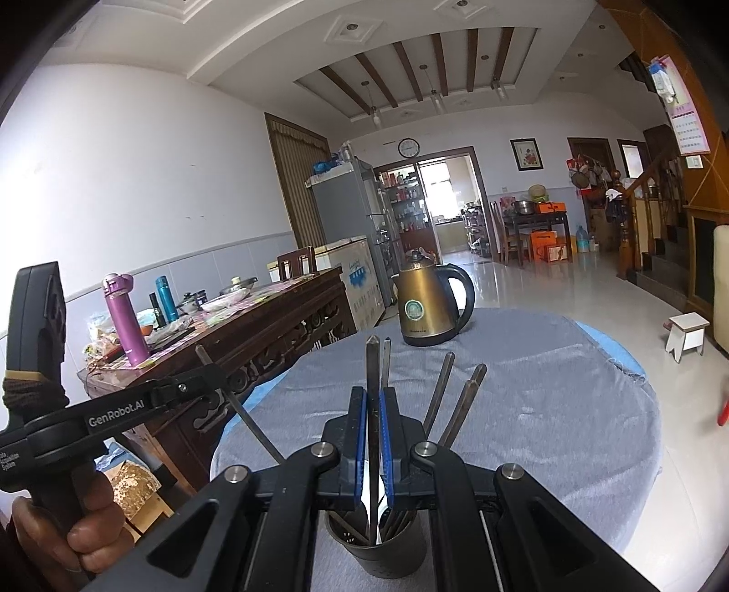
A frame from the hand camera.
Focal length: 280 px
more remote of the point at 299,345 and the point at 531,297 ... The point at 531,297
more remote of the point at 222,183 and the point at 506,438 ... The point at 222,183
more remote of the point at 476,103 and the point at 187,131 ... The point at 476,103
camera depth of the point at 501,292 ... 2.81 meters
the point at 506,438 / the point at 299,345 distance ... 0.71 meters
